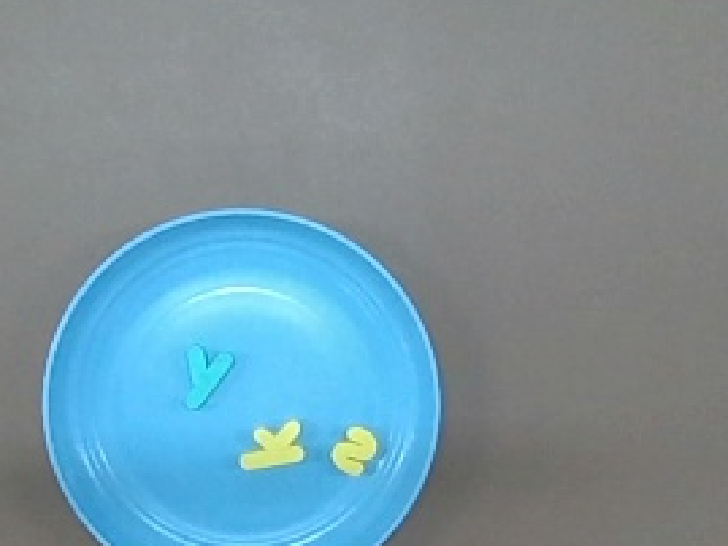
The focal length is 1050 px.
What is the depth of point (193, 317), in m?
0.533
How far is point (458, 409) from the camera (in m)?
0.547
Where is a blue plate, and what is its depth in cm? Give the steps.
Location: (239, 371)
Endpoints: (44, 404), (439, 404)
Span in the image = 439 − 44 = 395 px
Actual span ≈ 19.6 cm
Depth = focal length × actual span ÷ span in the image = 1050 × 19.6 ÷ 395 = 52.1 cm
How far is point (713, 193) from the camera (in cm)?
53.7
